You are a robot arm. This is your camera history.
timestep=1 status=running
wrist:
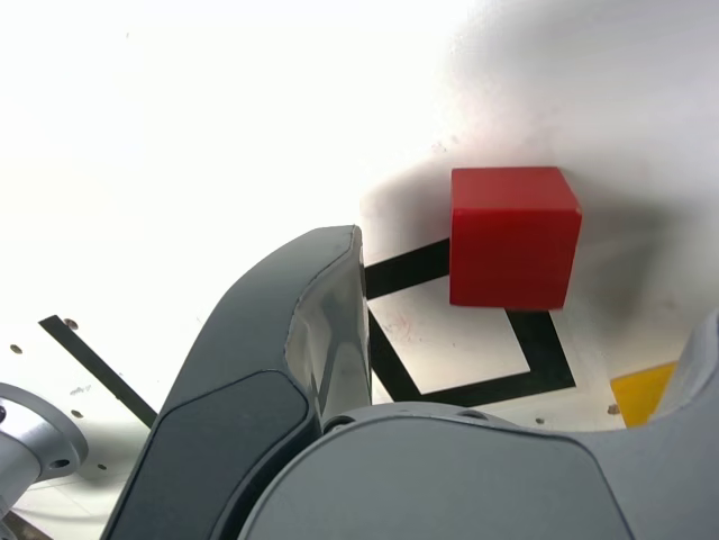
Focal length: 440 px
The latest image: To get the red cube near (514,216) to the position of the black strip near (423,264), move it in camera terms 2.0 cm to the left, 1.5 cm down and 6.2 cm forward.
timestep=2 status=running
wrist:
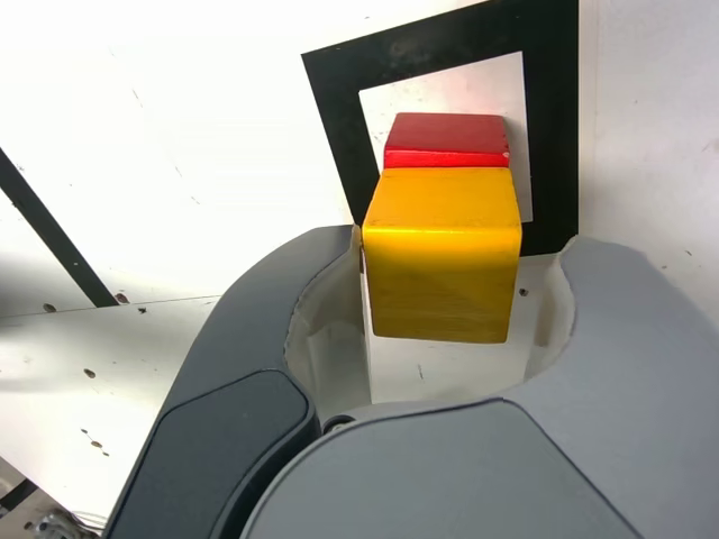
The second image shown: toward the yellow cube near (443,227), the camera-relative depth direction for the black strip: closer
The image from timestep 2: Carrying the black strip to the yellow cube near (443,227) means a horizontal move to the right in the frame.
